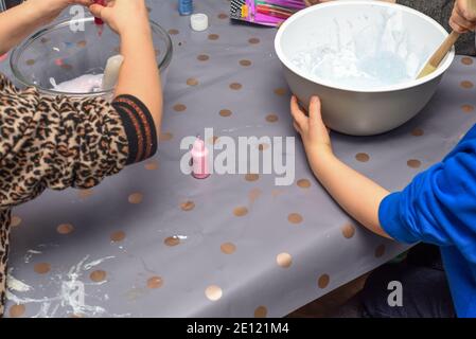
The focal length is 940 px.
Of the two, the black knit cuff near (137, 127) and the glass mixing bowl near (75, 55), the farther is the glass mixing bowl.
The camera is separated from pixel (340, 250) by 1.29 m.
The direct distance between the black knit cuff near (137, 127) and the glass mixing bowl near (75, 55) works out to 0.42 m.
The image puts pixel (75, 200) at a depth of 1.32 m.
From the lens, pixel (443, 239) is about 1.19 m away.
